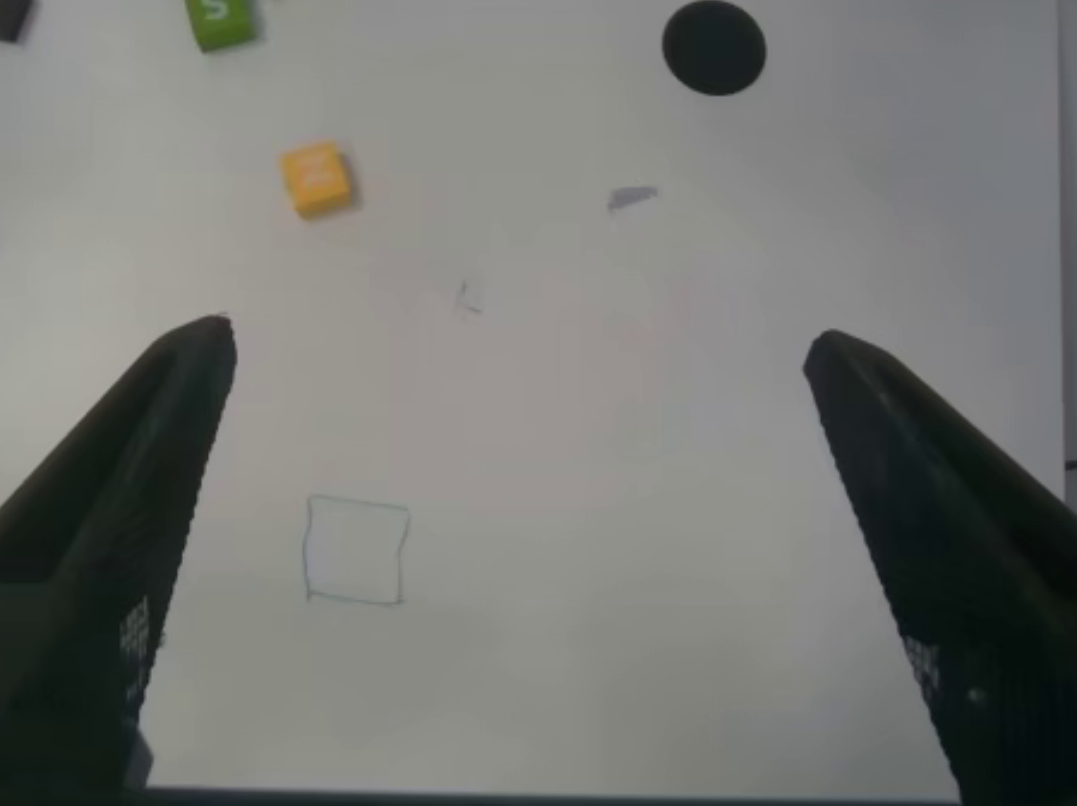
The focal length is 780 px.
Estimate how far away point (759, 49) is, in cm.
43.6
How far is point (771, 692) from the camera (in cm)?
37.9
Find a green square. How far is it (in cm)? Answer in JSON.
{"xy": [217, 1], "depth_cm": 40.8}
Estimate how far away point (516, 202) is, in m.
0.415
